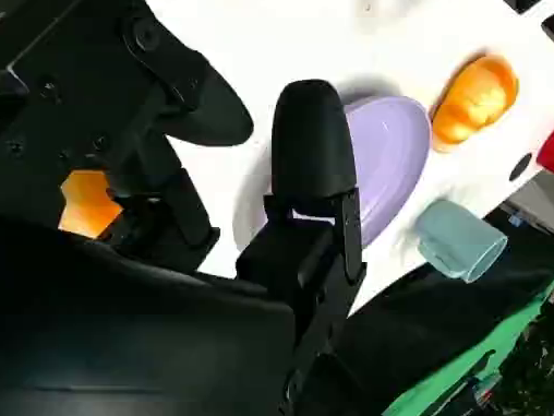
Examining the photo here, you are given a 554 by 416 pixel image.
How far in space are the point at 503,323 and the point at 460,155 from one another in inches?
24.96

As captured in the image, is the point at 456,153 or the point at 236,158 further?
the point at 456,153

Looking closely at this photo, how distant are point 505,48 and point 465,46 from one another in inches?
3.12

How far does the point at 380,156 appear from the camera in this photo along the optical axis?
1.296 feet

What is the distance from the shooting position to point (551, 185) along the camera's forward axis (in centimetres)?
197.5

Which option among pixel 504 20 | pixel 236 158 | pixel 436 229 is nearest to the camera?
pixel 236 158

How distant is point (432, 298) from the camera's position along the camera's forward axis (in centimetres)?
100.7

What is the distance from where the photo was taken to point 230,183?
30.4 centimetres

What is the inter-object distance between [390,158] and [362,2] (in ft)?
0.54

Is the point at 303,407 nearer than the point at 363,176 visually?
No

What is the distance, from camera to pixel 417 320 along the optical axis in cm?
97.7

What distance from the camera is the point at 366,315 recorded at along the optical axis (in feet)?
3.29

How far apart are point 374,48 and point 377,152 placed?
0.11 meters

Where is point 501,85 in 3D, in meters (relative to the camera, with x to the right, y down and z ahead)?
(0.208, -0.114, 0.384)

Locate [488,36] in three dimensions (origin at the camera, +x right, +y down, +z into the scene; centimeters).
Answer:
(19.7, -16.0, 38.7)

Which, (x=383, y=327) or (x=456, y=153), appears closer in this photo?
(x=456, y=153)

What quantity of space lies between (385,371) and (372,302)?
17.1 cm

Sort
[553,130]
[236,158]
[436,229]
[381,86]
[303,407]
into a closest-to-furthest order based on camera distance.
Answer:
[236,158] < [381,86] < [436,229] < [553,130] < [303,407]

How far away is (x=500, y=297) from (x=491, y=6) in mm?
813

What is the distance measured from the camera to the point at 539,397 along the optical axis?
3357 millimetres

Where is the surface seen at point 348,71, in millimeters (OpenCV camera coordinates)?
(51, -98, 306)

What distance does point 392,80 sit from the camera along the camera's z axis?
1.122 feet

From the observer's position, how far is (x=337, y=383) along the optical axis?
90.4 centimetres
